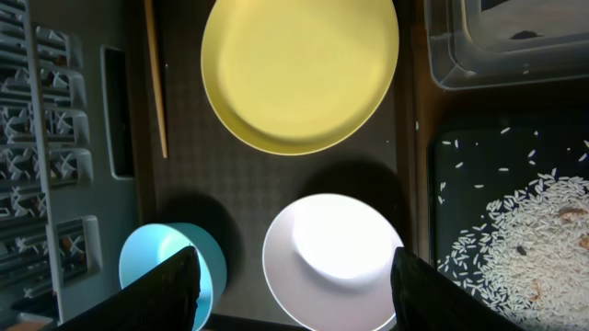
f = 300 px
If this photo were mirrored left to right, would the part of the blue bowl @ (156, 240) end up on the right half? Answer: yes
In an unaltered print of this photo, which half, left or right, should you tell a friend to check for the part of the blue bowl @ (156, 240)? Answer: left
